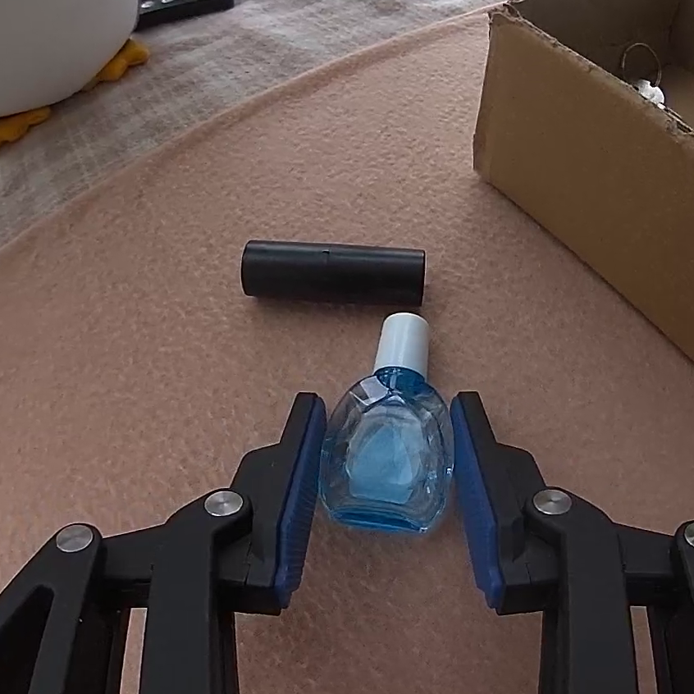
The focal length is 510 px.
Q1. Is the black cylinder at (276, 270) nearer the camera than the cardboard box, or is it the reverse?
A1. the cardboard box

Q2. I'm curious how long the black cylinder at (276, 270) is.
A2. around 5.0 centimetres

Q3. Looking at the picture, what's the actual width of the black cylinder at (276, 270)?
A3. around 1.6 centimetres

